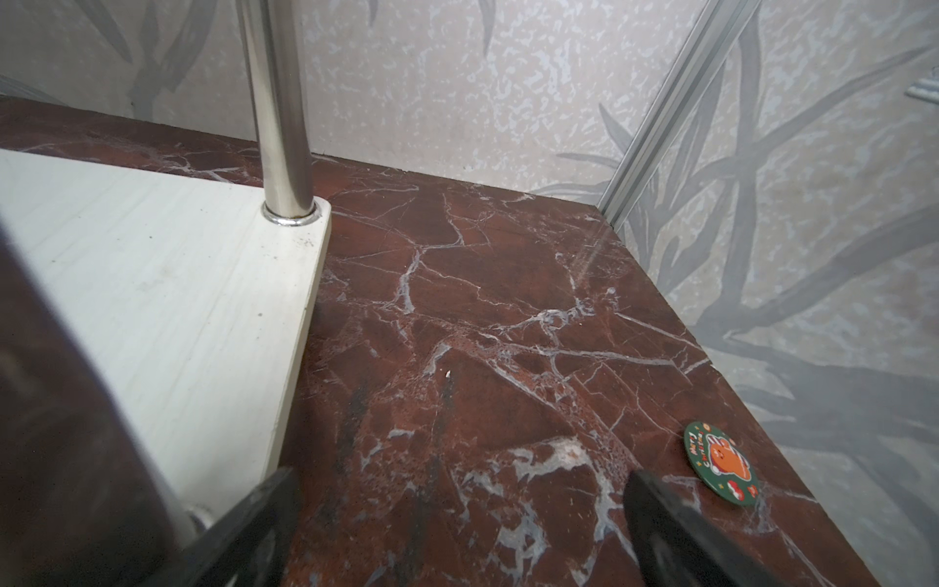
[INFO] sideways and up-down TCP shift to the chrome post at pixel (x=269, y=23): Left by 8.1 centimetres / up by 12.3 centimetres.
